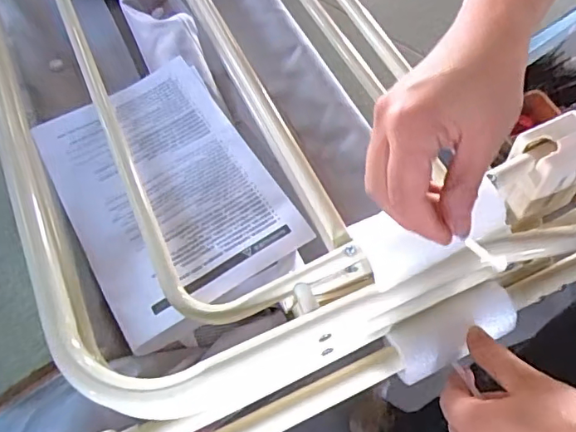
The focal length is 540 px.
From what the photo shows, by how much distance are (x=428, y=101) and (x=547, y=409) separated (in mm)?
187

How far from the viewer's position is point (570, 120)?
35.6cm

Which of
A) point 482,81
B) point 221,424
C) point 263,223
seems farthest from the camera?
point 263,223

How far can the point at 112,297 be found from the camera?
37.4cm

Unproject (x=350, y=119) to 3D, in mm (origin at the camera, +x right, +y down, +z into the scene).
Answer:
(54, -84, 467)

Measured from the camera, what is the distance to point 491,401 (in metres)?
0.33

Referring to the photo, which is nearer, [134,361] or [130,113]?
[134,361]

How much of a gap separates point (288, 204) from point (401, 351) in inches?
5.20

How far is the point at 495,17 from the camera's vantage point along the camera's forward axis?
0.902 ft

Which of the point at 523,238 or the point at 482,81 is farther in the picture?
the point at 523,238

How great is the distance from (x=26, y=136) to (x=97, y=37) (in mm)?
151

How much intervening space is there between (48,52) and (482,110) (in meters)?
0.43

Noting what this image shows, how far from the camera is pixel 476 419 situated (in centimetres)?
32.2

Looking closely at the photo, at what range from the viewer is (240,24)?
1.843ft

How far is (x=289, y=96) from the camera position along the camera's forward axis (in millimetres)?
505

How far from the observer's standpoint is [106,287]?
0.38 meters

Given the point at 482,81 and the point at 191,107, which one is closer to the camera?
the point at 482,81

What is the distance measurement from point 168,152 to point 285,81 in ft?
0.48

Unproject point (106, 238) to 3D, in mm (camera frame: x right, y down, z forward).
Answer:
(-134, 17, 400)

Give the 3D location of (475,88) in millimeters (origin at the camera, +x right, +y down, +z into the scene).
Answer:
(95, -64, 273)

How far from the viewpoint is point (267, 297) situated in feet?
1.12

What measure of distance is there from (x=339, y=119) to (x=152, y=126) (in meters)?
0.16

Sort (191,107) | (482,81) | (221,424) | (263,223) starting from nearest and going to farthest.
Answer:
(482,81)
(221,424)
(263,223)
(191,107)
